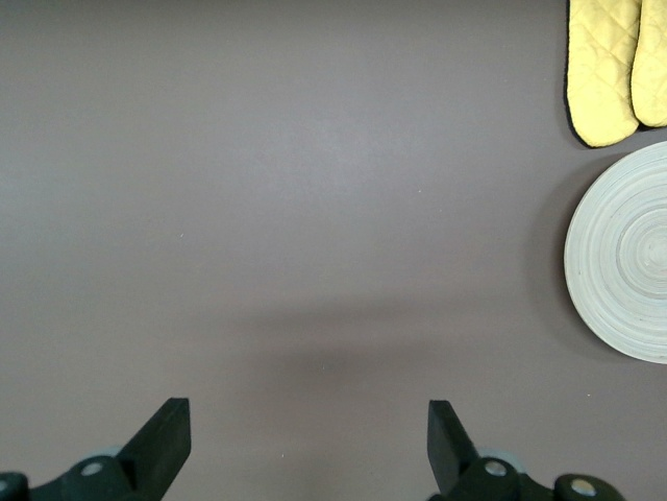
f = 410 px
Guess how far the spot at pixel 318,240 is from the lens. 56.5 cm
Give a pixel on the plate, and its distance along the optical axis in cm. 625,252, 54.3 cm
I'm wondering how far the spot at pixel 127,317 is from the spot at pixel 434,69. 55.5 cm
